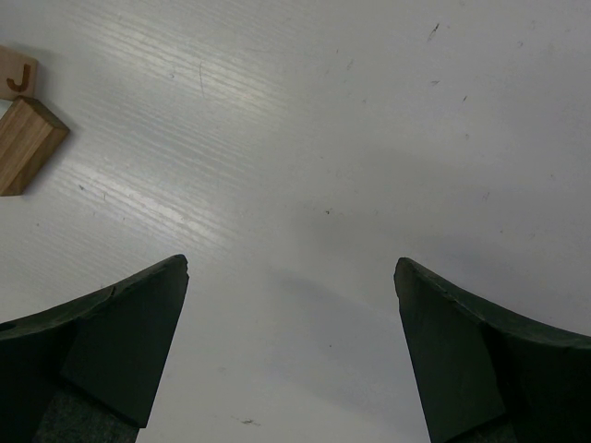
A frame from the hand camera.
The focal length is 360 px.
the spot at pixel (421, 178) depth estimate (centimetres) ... 22.0
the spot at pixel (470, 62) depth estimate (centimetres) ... 21.0
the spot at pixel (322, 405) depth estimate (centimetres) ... 24.5
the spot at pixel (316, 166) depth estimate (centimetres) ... 22.4
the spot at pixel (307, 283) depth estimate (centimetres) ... 23.4
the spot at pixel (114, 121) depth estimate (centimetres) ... 23.1
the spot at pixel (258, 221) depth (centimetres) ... 23.2
